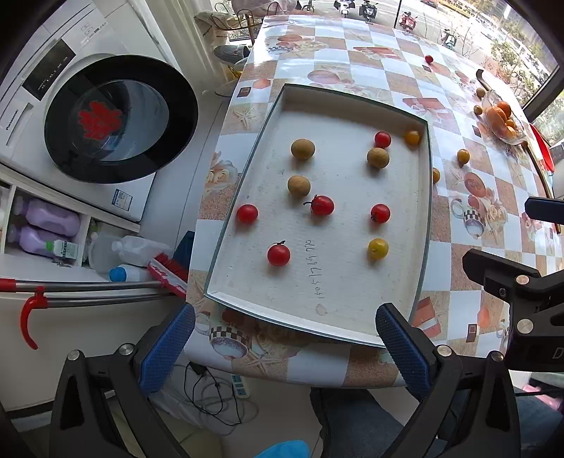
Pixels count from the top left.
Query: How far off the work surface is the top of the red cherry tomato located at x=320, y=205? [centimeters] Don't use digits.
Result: Two centimetres.
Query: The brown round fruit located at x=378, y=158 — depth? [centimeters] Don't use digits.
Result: Twenty-two centimetres.
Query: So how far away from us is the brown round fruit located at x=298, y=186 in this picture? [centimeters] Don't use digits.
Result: Twenty-two centimetres.
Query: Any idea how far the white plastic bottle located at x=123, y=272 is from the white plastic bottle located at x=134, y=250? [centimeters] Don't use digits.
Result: Nine centimetres.
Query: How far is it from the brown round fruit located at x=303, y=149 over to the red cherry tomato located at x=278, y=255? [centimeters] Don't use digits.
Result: Twelve centimetres.
